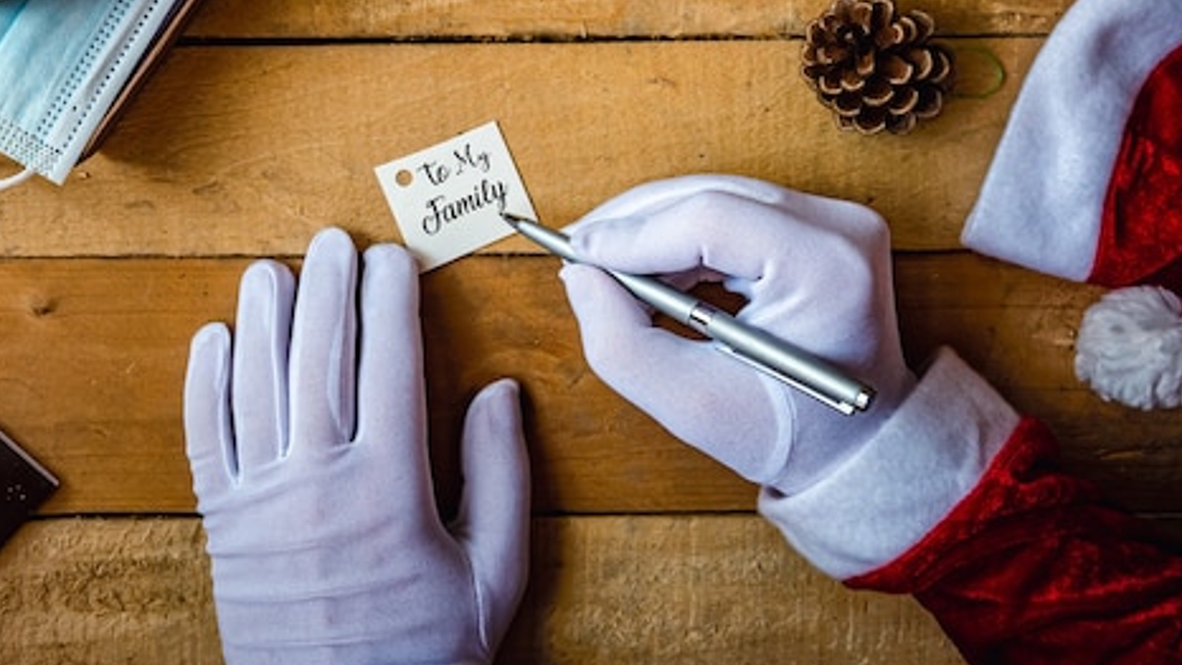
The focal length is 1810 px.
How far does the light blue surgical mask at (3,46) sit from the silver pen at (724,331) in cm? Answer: About 26.2 cm.
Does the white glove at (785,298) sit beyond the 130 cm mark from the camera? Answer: No.
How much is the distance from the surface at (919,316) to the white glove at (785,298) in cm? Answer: About 6.7 cm.
